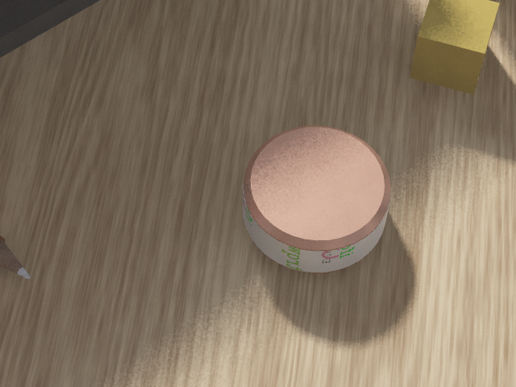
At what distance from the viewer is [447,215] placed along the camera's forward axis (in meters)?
0.79

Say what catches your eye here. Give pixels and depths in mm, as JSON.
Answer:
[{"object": "can", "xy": [315, 198], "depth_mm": 757}]

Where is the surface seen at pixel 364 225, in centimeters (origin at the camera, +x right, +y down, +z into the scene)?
(6.0, 1.8, 74.8)

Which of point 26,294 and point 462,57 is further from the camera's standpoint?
point 462,57

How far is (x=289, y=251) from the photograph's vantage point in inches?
29.57

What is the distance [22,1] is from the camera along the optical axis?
0.85 metres

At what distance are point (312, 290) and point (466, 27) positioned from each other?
7.54 inches

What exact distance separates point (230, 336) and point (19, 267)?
127 mm

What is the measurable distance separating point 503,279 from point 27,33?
33.6 cm

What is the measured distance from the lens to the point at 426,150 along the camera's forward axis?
0.82 m

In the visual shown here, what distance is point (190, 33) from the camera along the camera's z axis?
33.97 inches

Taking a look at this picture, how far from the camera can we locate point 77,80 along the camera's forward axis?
84.1 centimetres

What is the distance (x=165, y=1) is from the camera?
0.88 meters

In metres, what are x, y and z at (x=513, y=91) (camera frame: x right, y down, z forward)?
(0.162, -0.065, 0.844)

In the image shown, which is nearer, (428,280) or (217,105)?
(428,280)

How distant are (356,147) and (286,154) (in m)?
0.04

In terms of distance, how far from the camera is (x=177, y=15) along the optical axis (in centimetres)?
87.1
